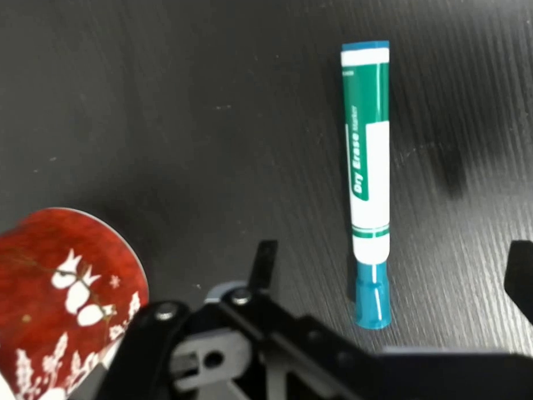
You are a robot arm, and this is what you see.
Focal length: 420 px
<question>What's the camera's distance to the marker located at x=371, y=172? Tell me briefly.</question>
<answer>Along the camera's viewing axis, the marker located at x=371, y=172 is 183 mm out.</answer>
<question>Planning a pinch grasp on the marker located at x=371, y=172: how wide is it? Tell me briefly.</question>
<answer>Edge to edge, the marker located at x=371, y=172 spans 19 mm.</answer>
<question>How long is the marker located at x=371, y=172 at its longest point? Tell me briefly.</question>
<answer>The actual length of the marker located at x=371, y=172 is close to 135 mm.</answer>
